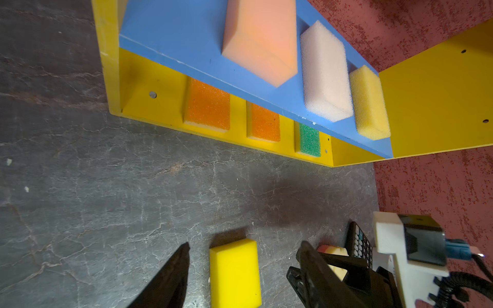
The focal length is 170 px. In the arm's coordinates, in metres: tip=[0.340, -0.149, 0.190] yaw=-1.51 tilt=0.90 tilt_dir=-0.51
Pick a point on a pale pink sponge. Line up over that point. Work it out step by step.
Pale pink sponge: pixel (259, 43)
Spot straight below the gripper: (168, 222)
Error right in the image ≈ 0.022 m
Error up in the image ≈ 0.148 m
Image right, in the arm's axes = (cos(yaw), sin(yaw)) = (cos(-1.51), sin(-1.51)) = (0.061, -0.998)
Image up, in the arm's axes = (-sin(yaw), cos(yaw)) = (0.998, 0.061)
Move = error right × image right + error up × image up = 0.022 × (0.061, -0.998) + 0.148 × (0.998, 0.061) = (0.149, -0.013) m
Target = tip + move = (0.340, -0.149) + (0.149, -0.013) = (0.489, -0.162) m
Length of the move = √(0.149² + (-0.013)²) = 0.150 m
Lined up before moving (within 0.02 m)? 0.150 ≥ 0.02, so no
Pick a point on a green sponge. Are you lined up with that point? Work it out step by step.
Green sponge: pixel (307, 135)
Spot straight below the gripper: (168, 222)
Error right in the image ≈ 0.279 m
Error up in the image ≈ 0.164 m
Image right, in the arm's axes = (cos(yaw), sin(yaw)) = (cos(-1.51), sin(-1.51)) = (0.061, -0.998)
Image up, in the arm's axes = (-sin(yaw), cos(yaw)) = (0.998, 0.061)
Move = error right × image right + error up × image up = 0.279 × (0.061, -0.998) + 0.164 × (0.998, 0.061) = (0.181, -0.268) m
Target = tip + move = (0.340, -0.149) + (0.181, -0.268) = (0.521, -0.417) m
Length of the move = √(0.181² + (-0.268)²) = 0.323 m
Lined up (within 0.02 m)? 0.323 ≥ 0.02, so no
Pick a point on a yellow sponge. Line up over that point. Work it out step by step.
Yellow sponge: pixel (370, 111)
Spot straight below the gripper: (168, 222)
Error right in the image ≈ 0.258 m
Error up in the image ≈ 0.157 m
Image right, in the arm's axes = (cos(yaw), sin(yaw)) = (cos(-1.51), sin(-1.51)) = (0.061, -0.998)
Image up, in the arm's axes = (-sin(yaw), cos(yaw)) = (0.998, 0.061)
Move = error right × image right + error up × image up = 0.258 × (0.061, -0.998) + 0.157 × (0.998, 0.061) = (0.172, -0.248) m
Target = tip + move = (0.340, -0.149) + (0.172, -0.248) = (0.512, -0.397) m
Length of the move = √(0.172² + (-0.248)²) = 0.302 m
Lined up before moving (within 0.02 m)? 0.302 ≥ 0.02, so no
